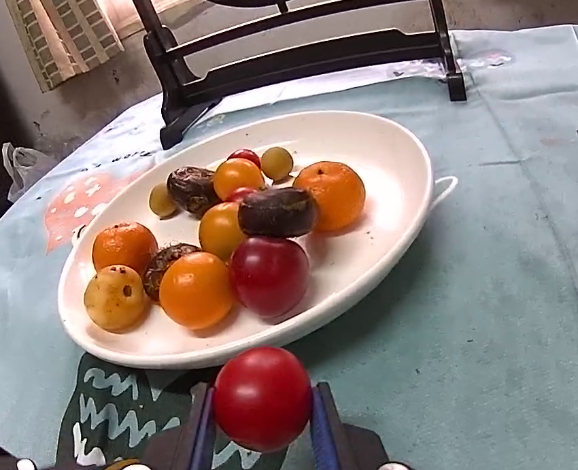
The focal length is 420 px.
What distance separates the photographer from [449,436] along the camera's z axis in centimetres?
13.7

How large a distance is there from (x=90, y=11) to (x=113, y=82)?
29.4 centimetres

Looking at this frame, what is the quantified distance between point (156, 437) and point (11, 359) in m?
0.250

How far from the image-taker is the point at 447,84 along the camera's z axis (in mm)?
415

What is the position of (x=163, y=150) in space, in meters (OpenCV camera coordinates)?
(-0.155, -0.109, 0.503)

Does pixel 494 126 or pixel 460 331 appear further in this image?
pixel 494 126

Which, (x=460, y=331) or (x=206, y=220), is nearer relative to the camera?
(x=460, y=331)

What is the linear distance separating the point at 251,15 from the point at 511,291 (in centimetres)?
108.1

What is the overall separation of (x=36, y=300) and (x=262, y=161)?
22.4 cm

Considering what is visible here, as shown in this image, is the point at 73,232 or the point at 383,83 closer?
the point at 73,232

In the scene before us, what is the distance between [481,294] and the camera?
18.7cm

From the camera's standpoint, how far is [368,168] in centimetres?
28.9

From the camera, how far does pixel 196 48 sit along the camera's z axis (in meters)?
0.486

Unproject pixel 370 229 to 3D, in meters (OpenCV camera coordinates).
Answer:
(0.048, -0.004, 0.241)

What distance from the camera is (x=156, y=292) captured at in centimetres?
23.2

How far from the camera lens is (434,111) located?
14.51 inches

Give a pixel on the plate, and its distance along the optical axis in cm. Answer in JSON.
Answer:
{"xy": [408, 166], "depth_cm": 25.2}

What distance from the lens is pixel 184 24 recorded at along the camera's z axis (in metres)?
1.091
